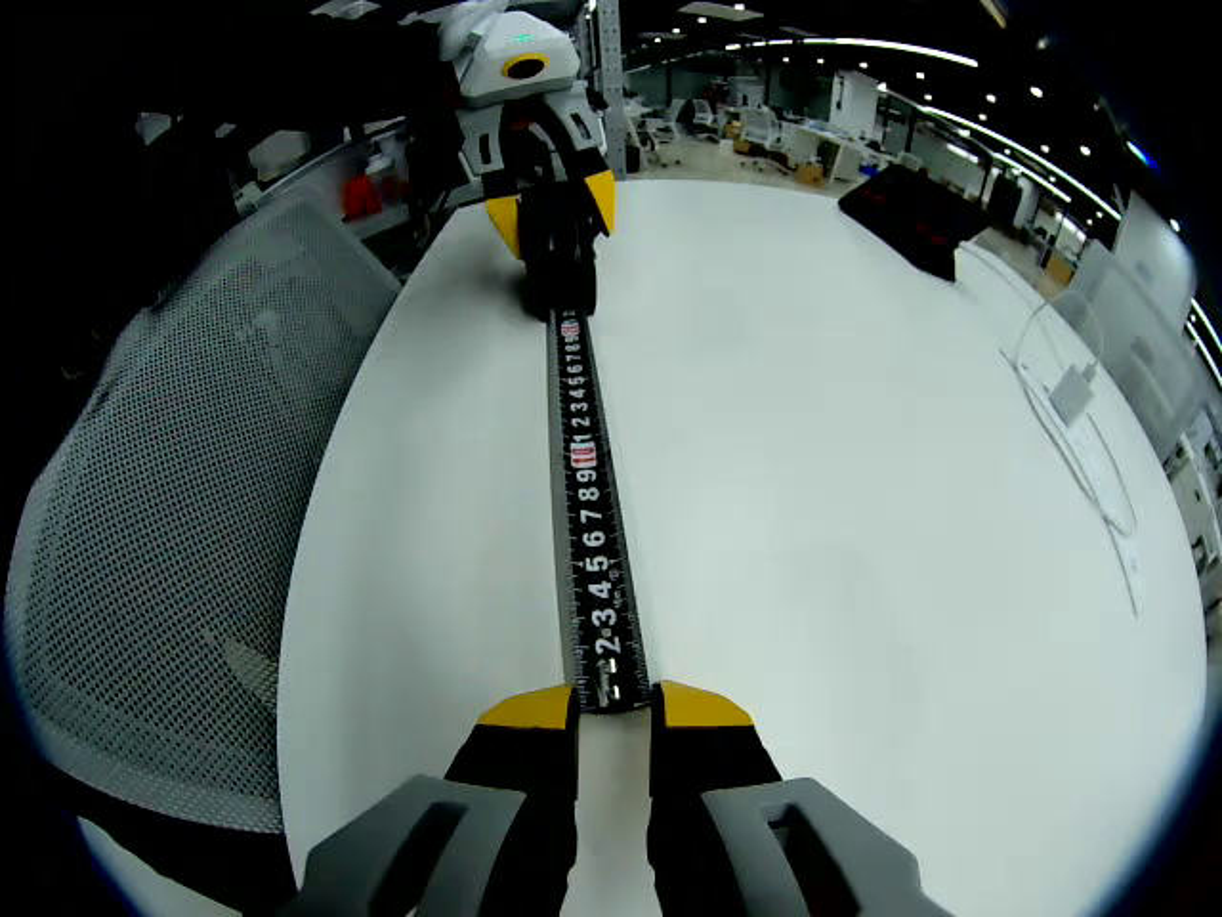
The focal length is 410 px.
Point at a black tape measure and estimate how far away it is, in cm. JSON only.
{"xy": [608, 673], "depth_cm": 12.2}
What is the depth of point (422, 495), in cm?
17.4
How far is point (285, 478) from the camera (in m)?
0.19
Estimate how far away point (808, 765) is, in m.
0.11
